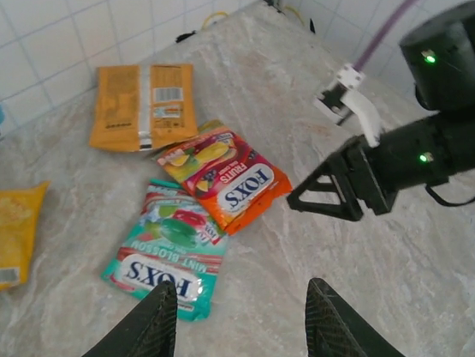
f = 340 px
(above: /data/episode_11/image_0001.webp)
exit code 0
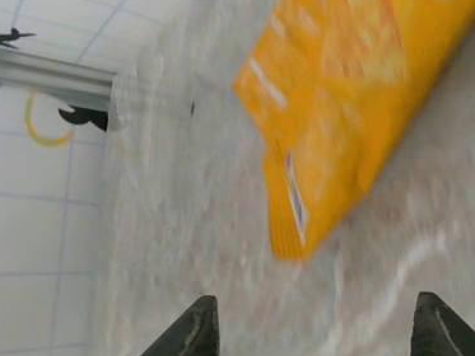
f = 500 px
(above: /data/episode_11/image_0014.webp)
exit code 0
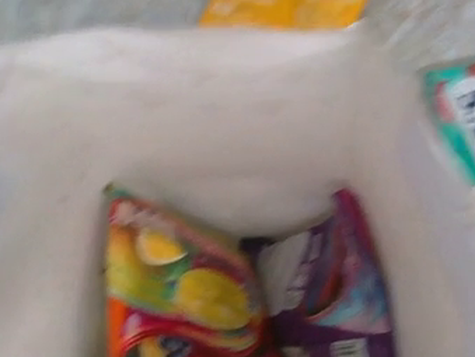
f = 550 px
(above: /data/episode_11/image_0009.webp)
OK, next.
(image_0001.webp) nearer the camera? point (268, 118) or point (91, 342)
That's point (91, 342).
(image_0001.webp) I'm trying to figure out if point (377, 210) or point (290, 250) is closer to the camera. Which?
It's point (377, 210).
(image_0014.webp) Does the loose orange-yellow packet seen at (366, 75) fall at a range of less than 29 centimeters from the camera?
yes
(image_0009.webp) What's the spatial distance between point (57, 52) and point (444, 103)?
It comes to 31.4 centimeters.
